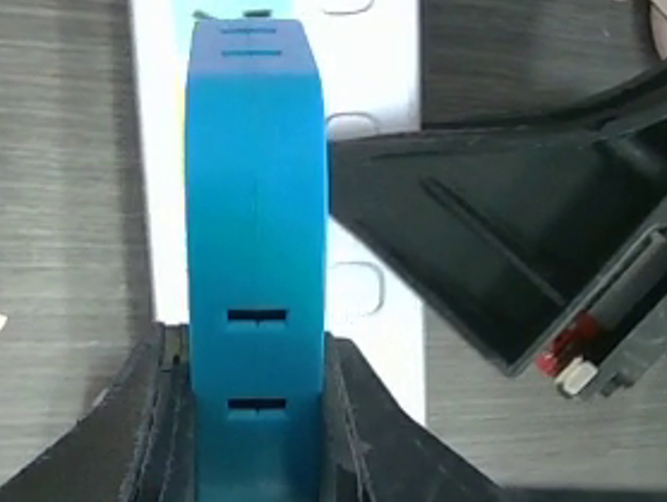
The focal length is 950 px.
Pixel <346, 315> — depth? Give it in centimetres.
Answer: 26.6
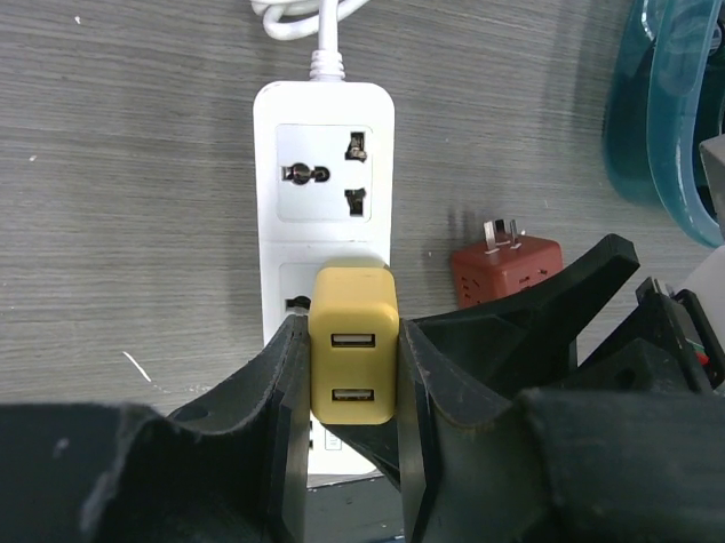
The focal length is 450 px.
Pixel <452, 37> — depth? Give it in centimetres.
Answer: 29.2
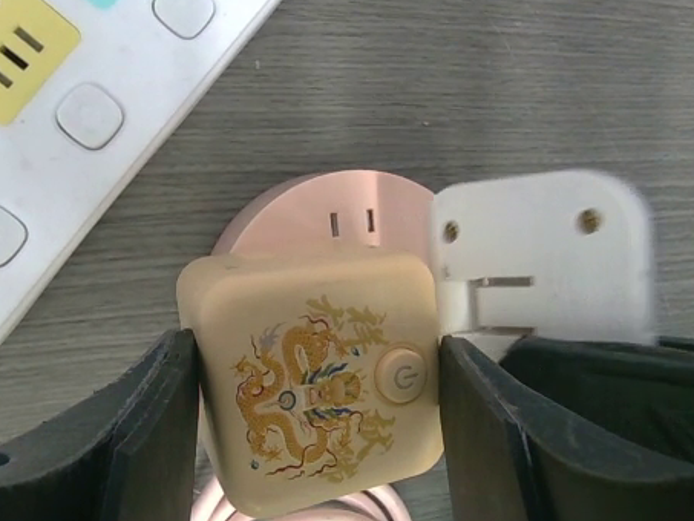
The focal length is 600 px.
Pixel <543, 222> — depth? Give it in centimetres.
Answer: 14.8
